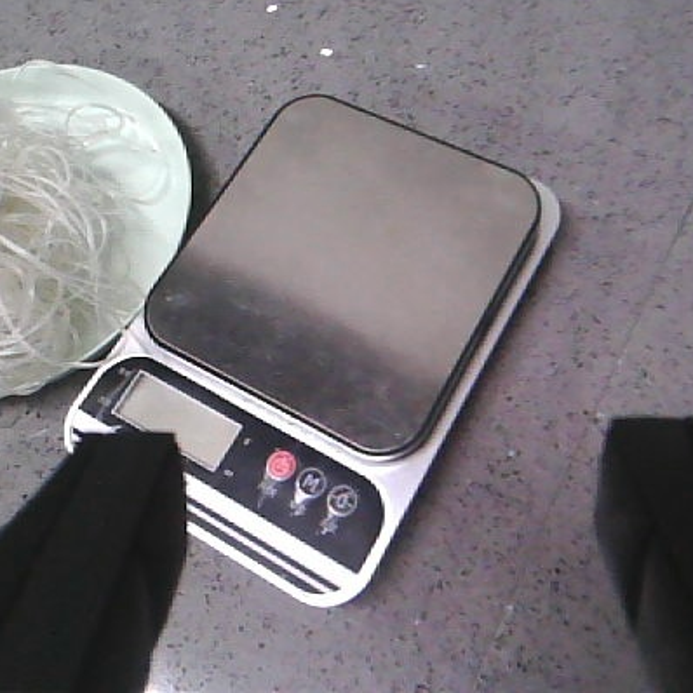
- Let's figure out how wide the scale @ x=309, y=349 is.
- 139 millimeters.
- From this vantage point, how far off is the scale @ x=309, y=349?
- 353 millimeters.
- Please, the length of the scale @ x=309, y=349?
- 197 millimeters.
